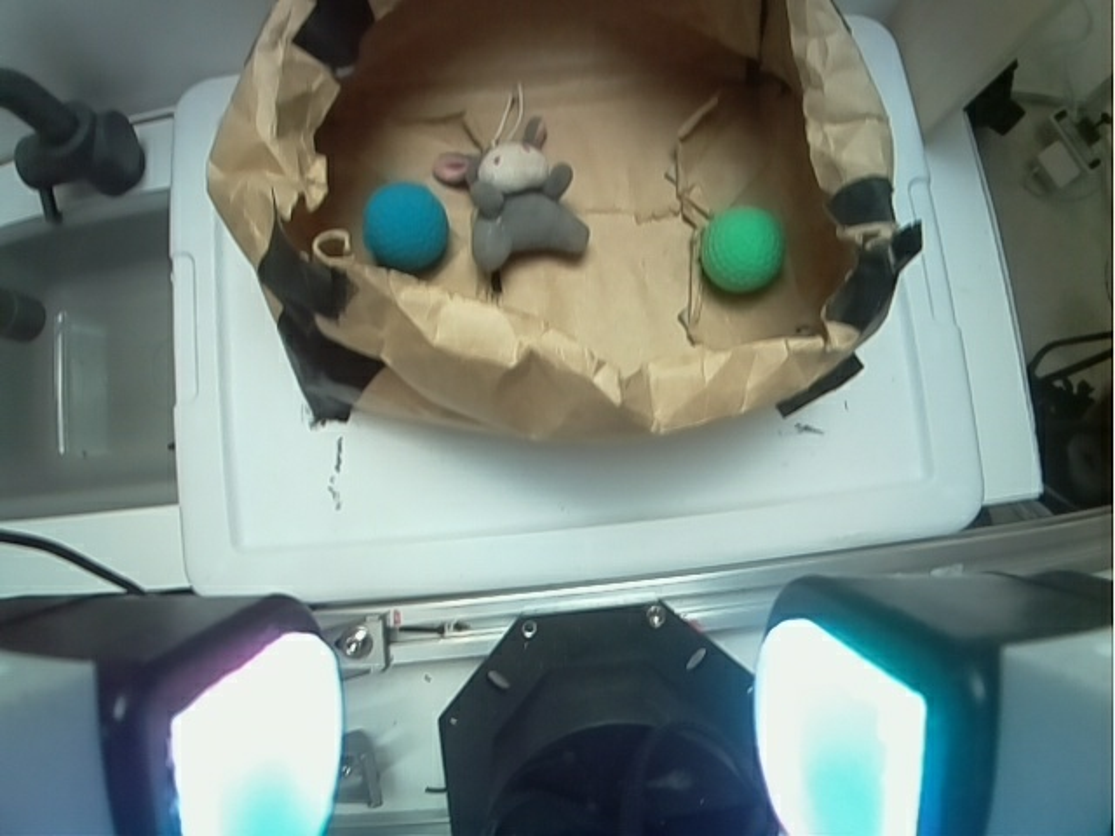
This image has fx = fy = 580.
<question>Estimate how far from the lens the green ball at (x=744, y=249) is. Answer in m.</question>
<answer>0.263 m.</answer>
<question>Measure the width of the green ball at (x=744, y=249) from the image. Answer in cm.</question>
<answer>3.8 cm or so.</answer>
